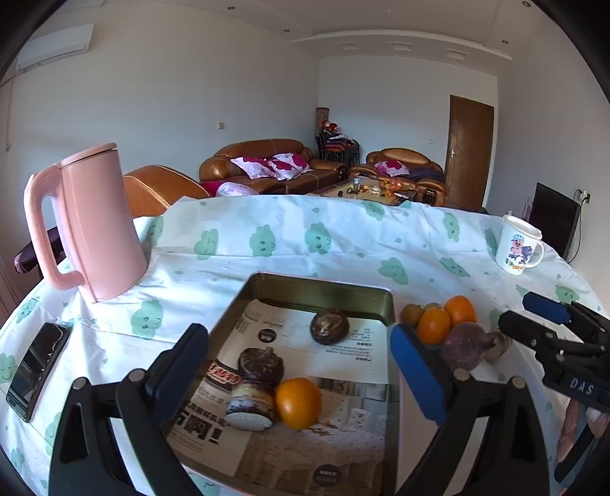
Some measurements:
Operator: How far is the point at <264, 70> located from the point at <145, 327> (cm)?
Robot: 382.5 centimetres.
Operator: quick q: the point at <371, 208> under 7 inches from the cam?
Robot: Nope.
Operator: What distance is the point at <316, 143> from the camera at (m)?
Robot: 4.192 metres.
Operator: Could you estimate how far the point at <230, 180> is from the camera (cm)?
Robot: 224.9 centimetres.
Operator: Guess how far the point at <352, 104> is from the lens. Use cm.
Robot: 371.9 centimetres.
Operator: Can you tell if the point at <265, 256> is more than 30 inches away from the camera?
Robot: Nope.
